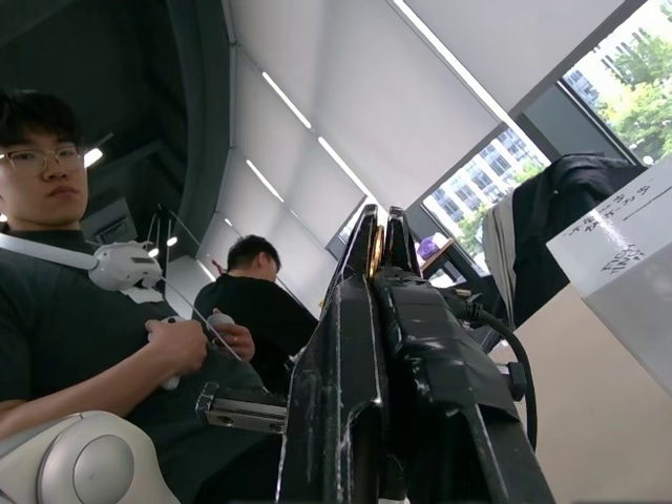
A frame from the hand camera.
Depth check: is the spot at pixel (435, 329) in front of the spot at pixel (659, 311) from the camera's point of view? True or false? -> true
For this image, is the spot at pixel (413, 282) less than 190 mm away from the camera? True or false? -> true
Depth estimate for the spot at pixel (108, 424), please. -> It's about 239 mm away.
Can you tell how far the spot at pixel (432, 298) is from the camera? -> Its depth is about 73 mm.
Does the camera see the spot at pixel (190, 377) from a shorter distance than the spot at pixel (44, 448)? True or false? -> false
distance from the spot at pixel (432, 298) to the spot at pixel (190, 377)? -> About 605 mm apart.
So how far is the spot at pixel (413, 282) from the spot at pixel (108, 424)? -> That's roughly 230 mm.
In three-dimensional space, how far apart are the spot at pixel (44, 448) and the spot at pixel (435, 329)? -> 237 mm or so.
